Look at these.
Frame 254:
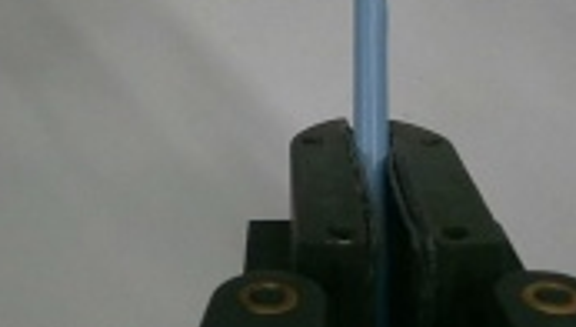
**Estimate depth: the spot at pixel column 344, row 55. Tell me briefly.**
Approximately 6 inches.

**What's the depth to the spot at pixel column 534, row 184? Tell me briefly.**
Maybe 6 inches.

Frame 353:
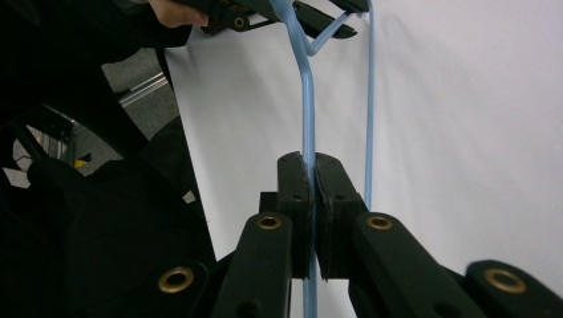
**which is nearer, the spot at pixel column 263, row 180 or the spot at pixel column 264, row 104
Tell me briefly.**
the spot at pixel column 263, row 180

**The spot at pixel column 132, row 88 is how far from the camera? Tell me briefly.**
Close to 53 inches.

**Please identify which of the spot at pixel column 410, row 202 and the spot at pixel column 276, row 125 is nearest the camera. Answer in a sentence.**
That would be the spot at pixel column 410, row 202.

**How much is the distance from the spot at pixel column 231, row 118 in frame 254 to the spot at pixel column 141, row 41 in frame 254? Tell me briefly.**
~1 inch

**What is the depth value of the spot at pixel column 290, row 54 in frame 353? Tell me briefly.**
12 inches or so.

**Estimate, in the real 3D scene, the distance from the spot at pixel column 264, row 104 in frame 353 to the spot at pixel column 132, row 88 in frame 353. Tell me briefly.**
About 51 inches apart.

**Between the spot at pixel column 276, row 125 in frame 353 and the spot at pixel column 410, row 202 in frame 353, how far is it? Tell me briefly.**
5 inches or so.

